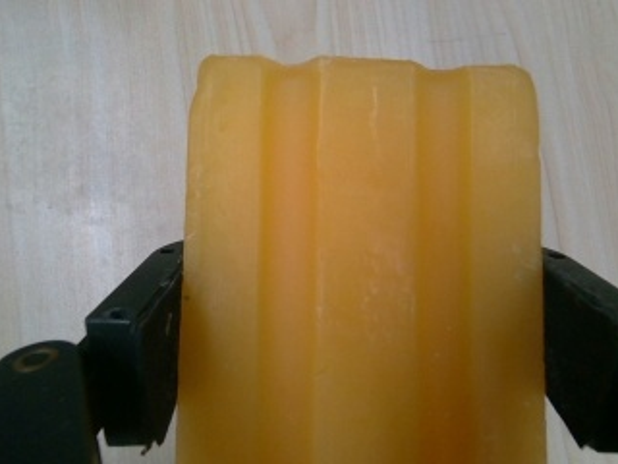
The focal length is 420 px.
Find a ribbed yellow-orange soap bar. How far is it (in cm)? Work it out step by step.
Position in the image: (362, 352)
Endpoints: (186, 261), (539, 261)
Size in pixels = 539 - 186 = 353 px
Physical size ≈ 6.5 cm
Distance from the camera = focal length · physical size / size in pixels = 420 · 6.5 / 353 = 7.7 cm
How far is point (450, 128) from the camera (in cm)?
7.8
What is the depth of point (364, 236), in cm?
7.4
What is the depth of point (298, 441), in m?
0.072
